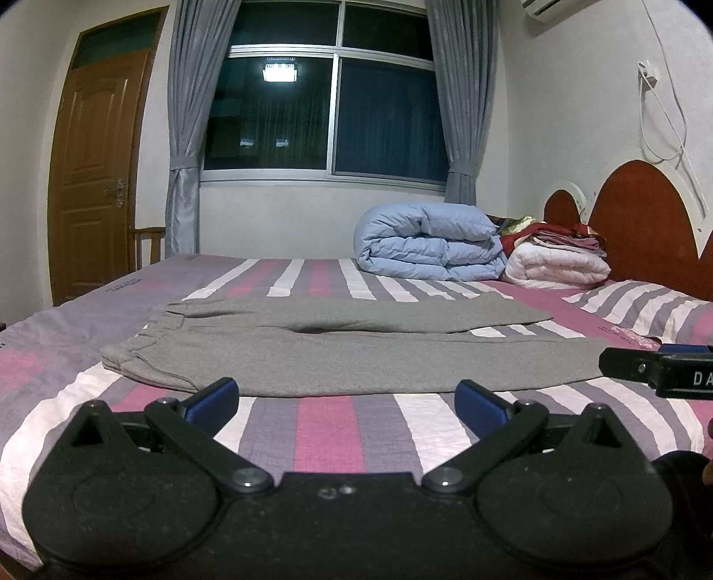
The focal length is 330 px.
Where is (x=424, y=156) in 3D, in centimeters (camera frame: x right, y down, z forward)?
(48.5, -94.0, 193.2)

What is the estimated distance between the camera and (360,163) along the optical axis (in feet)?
6.217

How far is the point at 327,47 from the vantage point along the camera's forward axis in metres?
1.658

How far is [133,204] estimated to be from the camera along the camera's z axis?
1648mm

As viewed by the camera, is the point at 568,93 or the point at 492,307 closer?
the point at 492,307

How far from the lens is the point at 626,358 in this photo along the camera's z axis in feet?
0.458

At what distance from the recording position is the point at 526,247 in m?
1.063

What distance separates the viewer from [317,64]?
169.3cm

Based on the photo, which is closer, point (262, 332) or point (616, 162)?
point (262, 332)

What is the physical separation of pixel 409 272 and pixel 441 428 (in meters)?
0.844

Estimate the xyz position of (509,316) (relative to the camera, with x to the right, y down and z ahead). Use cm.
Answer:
(36.2, 2.8, 68.6)

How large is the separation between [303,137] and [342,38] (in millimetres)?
777

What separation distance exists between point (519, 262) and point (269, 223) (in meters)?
1.351

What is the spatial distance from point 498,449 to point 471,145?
213.2 centimetres

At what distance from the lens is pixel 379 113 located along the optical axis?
183.1 cm

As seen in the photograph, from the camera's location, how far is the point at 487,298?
81.3cm

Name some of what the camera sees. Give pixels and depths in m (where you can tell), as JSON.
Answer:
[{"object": "rolled blue duvet", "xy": [428, 243], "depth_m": 1.100}, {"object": "striped bed", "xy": [329, 428], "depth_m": 0.290}, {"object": "headboard", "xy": [641, 223]}, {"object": "grey pants", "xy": [347, 353], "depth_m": 0.471}]

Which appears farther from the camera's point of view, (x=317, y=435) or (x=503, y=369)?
(x=503, y=369)
